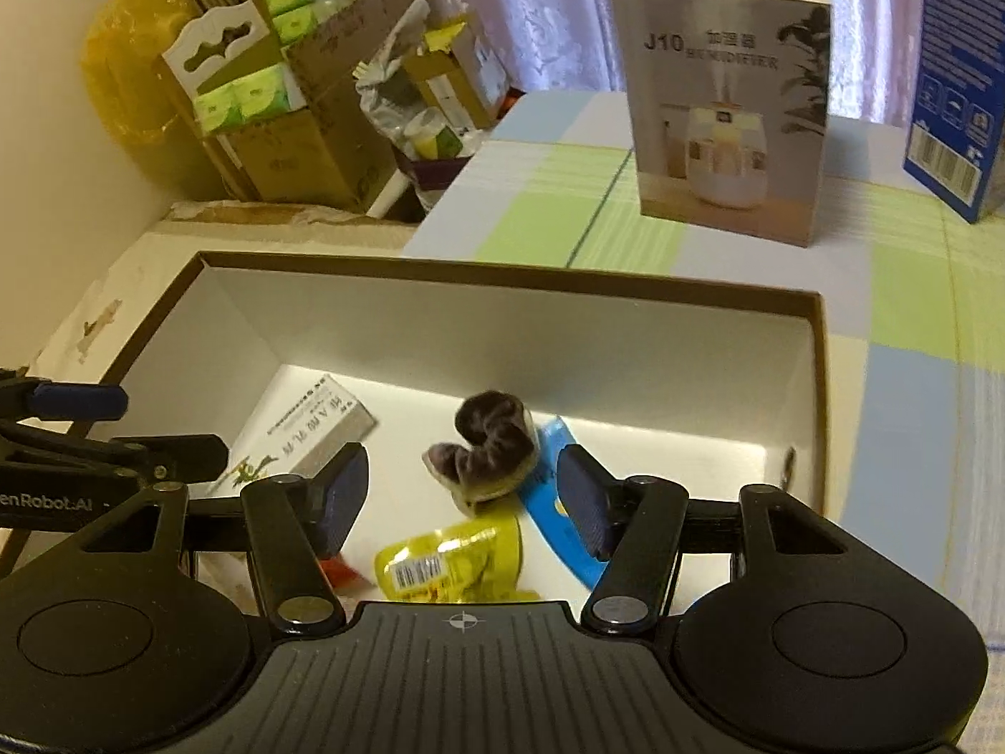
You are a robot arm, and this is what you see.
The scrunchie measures 6 cm across.
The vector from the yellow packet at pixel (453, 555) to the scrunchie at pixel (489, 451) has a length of 6 cm.
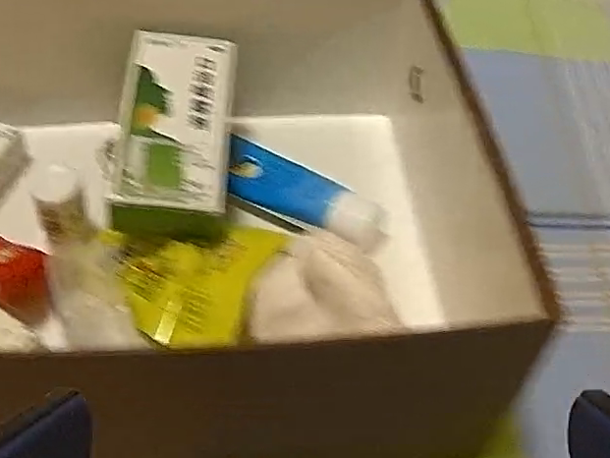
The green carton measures 5 cm across.
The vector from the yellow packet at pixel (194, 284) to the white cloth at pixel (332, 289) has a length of 8 cm.
